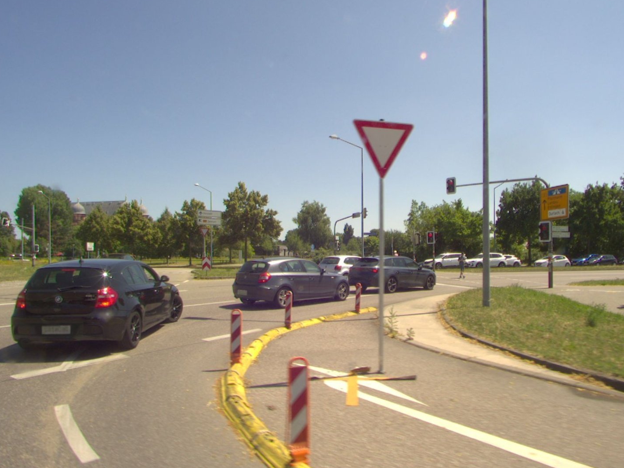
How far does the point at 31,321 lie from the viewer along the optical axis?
6.21m

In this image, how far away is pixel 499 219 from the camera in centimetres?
5574

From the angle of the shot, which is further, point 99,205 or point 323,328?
point 99,205

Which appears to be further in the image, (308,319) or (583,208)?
(583,208)

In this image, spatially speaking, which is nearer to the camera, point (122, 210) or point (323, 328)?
point (323, 328)

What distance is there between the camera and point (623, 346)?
7.20 meters

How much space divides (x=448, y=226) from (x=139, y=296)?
47646 millimetres

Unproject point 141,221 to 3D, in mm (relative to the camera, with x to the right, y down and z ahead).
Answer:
(-25222, -1690, 64615)

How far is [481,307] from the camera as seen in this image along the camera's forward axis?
11339 millimetres

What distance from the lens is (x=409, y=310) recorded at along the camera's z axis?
1163 centimetres

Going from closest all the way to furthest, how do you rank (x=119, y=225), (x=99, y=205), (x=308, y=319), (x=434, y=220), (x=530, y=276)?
(x=308, y=319)
(x=530, y=276)
(x=434, y=220)
(x=119, y=225)
(x=99, y=205)

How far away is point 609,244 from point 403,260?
3527cm

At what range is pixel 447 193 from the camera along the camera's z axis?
2727 cm

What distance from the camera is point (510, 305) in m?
12.4

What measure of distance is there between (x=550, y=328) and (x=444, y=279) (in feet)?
62.7

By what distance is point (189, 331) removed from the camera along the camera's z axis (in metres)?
8.46

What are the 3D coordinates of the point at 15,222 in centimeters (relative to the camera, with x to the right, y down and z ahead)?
(-3940, -142, 5841)

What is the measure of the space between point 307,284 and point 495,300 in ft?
19.4

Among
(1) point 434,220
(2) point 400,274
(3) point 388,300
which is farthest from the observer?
(1) point 434,220

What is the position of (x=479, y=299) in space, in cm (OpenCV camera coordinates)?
(526, 199, 1336)

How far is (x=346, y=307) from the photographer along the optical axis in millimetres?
12207

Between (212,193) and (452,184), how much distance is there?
37128mm

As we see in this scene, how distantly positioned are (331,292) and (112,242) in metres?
70.2
